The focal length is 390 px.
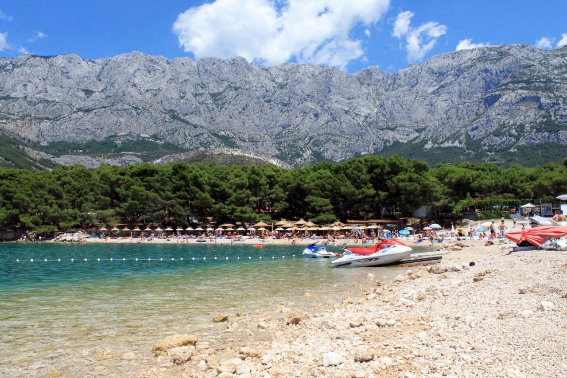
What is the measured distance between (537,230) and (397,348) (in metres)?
15.5

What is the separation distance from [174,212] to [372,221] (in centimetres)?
2840

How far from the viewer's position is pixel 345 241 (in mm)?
46000

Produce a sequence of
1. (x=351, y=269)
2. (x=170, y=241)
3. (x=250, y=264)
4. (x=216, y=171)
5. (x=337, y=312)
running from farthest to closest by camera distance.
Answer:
(x=216, y=171) → (x=170, y=241) → (x=250, y=264) → (x=351, y=269) → (x=337, y=312)

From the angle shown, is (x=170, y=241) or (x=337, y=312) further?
(x=170, y=241)

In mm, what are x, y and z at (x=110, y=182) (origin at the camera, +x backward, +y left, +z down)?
(-60938, 27001, -968)

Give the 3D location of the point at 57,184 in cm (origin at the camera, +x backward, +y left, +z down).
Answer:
(-5791, 3354, -72)

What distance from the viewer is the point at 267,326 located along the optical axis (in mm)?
9805

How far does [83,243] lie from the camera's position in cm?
5094

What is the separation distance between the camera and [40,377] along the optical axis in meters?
7.05

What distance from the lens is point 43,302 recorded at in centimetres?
1371

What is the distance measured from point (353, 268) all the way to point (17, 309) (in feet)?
53.7

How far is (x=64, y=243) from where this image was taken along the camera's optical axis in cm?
5034

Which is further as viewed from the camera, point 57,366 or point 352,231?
point 352,231

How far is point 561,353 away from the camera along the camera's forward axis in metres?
5.28

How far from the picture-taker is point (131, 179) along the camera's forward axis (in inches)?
2359

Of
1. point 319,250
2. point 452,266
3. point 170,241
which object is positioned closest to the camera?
point 452,266

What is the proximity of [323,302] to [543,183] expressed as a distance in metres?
51.5

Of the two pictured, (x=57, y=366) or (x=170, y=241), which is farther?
(x=170, y=241)

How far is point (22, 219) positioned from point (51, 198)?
4.40 m

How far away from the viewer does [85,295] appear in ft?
49.5

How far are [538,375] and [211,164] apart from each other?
68.7m

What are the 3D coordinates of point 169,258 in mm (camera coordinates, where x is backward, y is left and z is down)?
(-31250, 9095, 5567)
